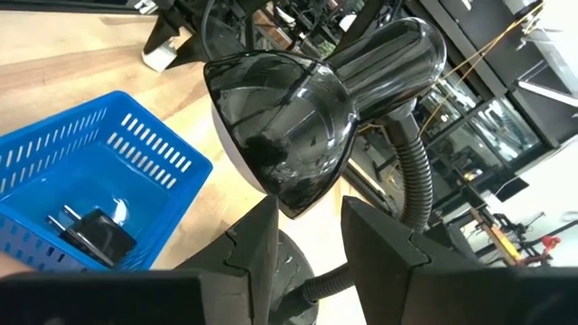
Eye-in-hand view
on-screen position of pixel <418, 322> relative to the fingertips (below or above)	below
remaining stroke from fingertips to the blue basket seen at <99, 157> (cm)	16
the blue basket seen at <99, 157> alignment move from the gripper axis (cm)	left 19; down 4
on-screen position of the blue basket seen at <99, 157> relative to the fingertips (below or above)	above
